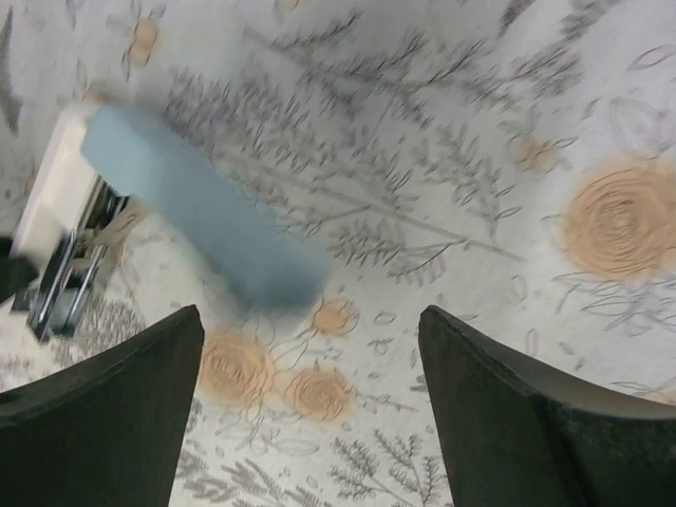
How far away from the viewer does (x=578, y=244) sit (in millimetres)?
180

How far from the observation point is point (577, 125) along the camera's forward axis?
16.9 cm

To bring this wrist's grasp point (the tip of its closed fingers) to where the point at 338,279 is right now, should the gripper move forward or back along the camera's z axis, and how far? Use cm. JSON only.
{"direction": "forward", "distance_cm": 4.4}

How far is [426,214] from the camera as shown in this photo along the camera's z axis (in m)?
0.183

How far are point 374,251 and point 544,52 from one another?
9.4 centimetres

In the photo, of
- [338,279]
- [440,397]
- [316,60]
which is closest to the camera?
[440,397]

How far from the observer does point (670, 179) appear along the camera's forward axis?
0.171m

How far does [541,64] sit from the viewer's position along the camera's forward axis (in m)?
0.165

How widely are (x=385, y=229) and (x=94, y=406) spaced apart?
13.1 centimetres

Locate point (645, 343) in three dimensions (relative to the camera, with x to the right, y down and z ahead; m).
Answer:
(0.122, 0.036, 0.187)

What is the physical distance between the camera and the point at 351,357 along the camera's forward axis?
20.1cm

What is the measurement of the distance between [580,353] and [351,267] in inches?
3.92

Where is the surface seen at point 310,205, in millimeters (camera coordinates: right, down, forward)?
(-12, -19, 186)

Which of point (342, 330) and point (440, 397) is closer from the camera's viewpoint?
point (440, 397)

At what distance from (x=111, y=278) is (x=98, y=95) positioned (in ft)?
0.261

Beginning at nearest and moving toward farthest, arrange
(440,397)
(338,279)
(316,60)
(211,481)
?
(440,397), (316,60), (338,279), (211,481)

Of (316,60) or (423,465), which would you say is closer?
(316,60)

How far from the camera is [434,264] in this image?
0.614 ft

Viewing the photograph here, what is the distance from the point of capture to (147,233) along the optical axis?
0.196 meters

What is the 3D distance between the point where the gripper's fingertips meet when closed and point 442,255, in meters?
0.066

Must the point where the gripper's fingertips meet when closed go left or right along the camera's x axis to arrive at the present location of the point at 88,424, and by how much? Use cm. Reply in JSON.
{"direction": "left", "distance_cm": 3.2}

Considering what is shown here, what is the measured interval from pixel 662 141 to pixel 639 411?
140 millimetres

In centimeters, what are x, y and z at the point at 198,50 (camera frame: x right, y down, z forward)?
(-5.5, -7.9, 17.5)

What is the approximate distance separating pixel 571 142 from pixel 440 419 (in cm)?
11.3

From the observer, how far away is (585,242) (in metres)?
0.179

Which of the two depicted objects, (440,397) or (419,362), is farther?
(419,362)

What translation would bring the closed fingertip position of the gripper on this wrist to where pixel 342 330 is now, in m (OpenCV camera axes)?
(0.011, 0.013, 0.050)
